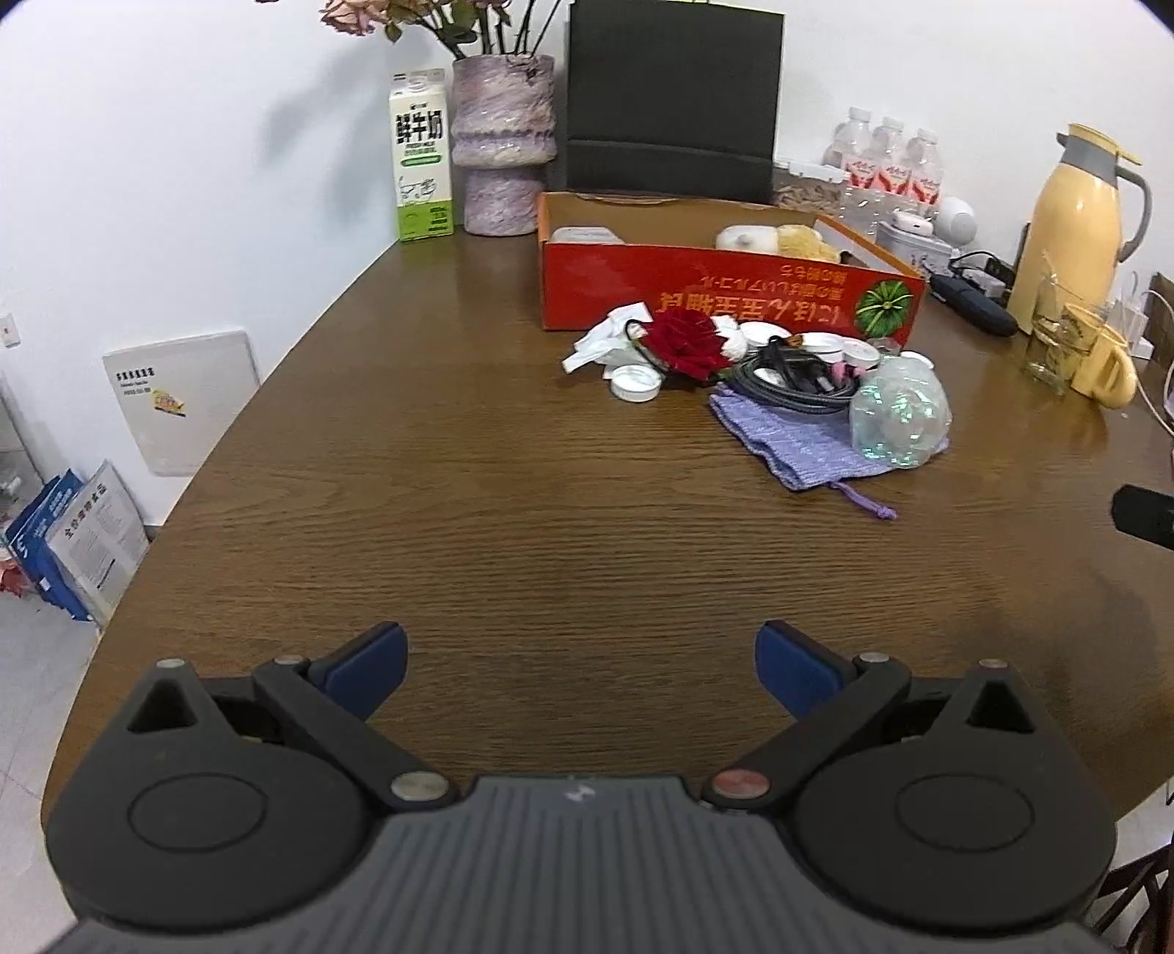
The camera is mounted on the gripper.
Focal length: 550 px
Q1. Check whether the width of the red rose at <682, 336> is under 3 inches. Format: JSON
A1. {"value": true}

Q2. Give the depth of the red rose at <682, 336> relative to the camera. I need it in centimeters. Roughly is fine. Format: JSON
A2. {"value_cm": 33}

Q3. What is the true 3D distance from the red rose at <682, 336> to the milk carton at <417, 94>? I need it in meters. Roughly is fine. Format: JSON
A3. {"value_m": 0.51}

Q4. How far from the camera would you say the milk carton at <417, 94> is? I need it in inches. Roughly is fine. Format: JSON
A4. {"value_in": 20}

